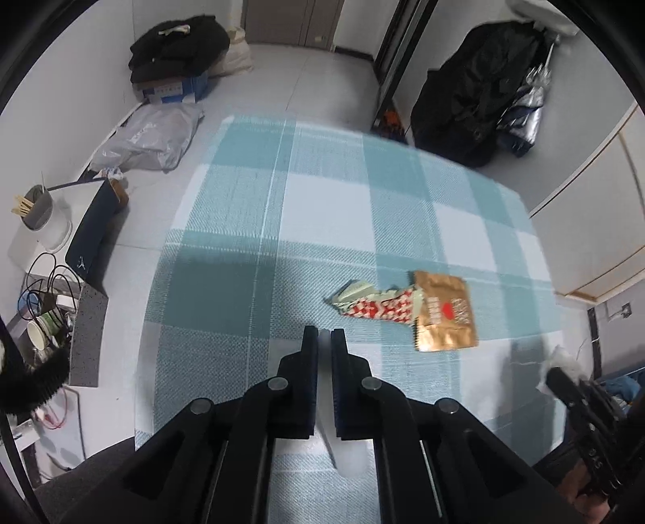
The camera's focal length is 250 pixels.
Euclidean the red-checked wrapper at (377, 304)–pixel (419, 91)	1063 mm
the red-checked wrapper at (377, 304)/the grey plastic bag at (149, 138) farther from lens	the grey plastic bag
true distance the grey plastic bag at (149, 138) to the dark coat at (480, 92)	903 mm
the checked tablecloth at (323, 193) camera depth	201 mm
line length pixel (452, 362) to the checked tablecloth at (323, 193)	173 mm
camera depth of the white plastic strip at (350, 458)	126 mm
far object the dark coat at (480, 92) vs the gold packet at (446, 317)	the dark coat
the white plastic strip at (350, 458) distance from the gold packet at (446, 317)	123 mm
